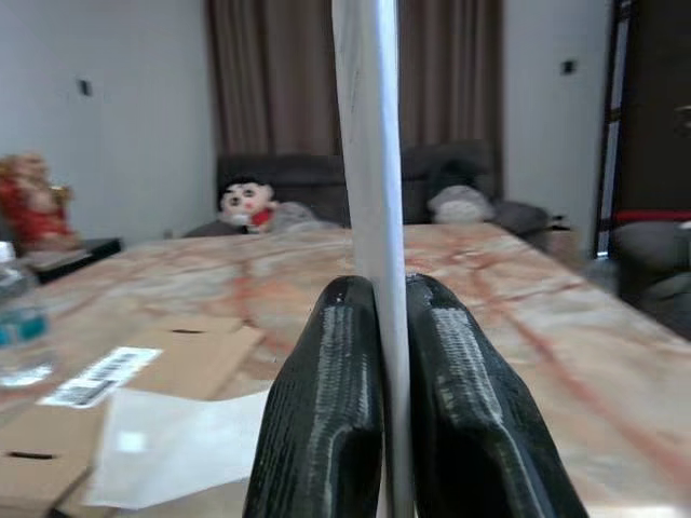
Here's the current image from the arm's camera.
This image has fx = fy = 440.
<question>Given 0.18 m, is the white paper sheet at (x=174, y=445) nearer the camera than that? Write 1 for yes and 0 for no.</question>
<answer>0</answer>
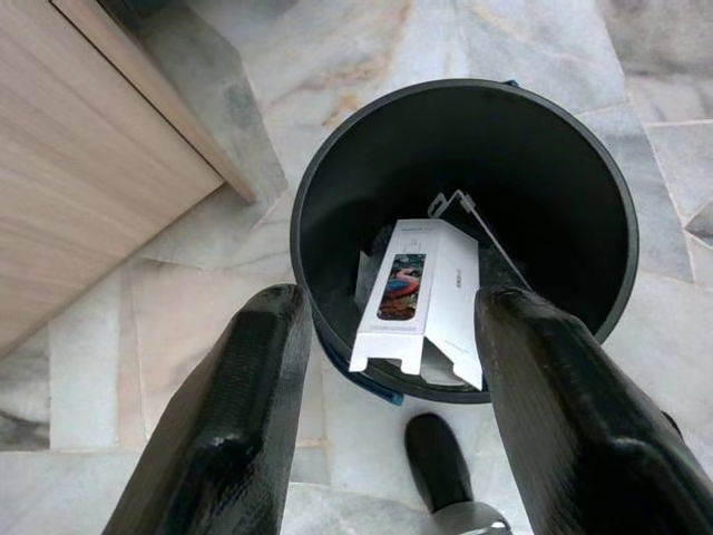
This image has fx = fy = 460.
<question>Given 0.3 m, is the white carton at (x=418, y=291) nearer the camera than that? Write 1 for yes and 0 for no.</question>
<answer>0</answer>
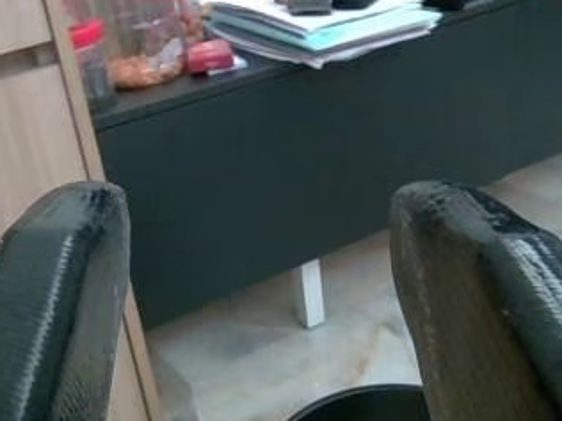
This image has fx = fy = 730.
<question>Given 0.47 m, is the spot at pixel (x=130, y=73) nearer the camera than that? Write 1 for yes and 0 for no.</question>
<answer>0</answer>
